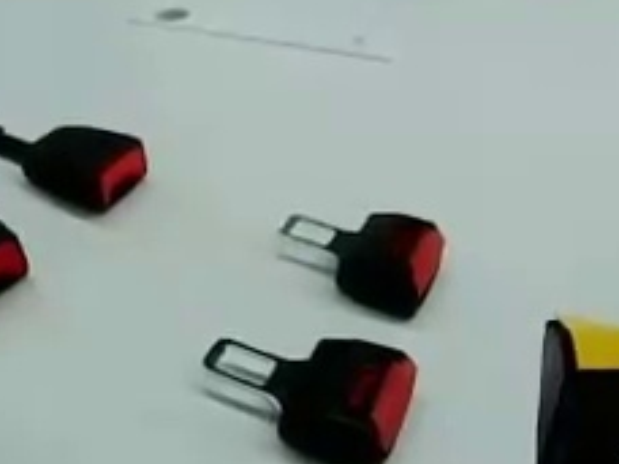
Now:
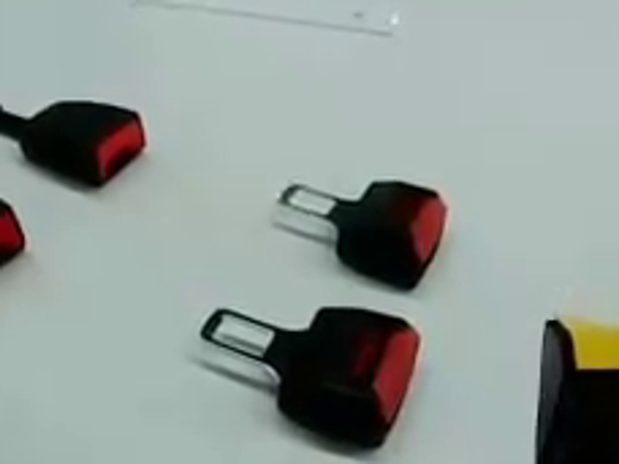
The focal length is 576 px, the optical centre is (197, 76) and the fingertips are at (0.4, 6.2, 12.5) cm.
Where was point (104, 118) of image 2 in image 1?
[107, 144]
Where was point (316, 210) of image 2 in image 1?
[316, 240]
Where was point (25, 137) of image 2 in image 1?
[28, 161]
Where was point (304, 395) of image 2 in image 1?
[304, 424]
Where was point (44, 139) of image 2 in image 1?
[47, 164]
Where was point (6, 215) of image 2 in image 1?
[10, 242]
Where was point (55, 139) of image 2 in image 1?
[58, 164]
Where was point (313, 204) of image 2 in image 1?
[314, 235]
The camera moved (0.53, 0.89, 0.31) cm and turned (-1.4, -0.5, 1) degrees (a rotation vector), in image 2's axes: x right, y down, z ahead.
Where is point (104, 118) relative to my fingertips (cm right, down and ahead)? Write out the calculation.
Match in image 1: (107, 144)
Lens distortion: too large to triangulate
Estimated depth ≈ 36.2 cm
Right of the camera = (x − centre x) × depth / focal length = (104 − 197) × 36.2 / 576 = -5.8 cm
Down from the camera = (y − centre y) × depth / focal length = (118 − 76) × 36.2 / 576 = 2.6 cm
Offset = (right, down, depth) − fingertips = (-5.8, 2.6, 36.2) − (0.4, 6.2, 12.5) = (-6.2, -3.6, 23.7) cm
Between the fingers? no
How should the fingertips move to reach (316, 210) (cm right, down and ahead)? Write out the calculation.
Match in image 1: (316, 240)
Lens distortion: too large to triangulate
Estimated depth ≈ 30.2 cm
Right of the camera ≈ 6.5 cm
Down from the camera ≈ 7.3 cm
Offset = (right, down, depth) − fingertips = (6.5, 7.3, 30.2) − (0.4, 6.2, 12.5) = (6.1, 1.1, 17.7) cm
Between the fingers? no
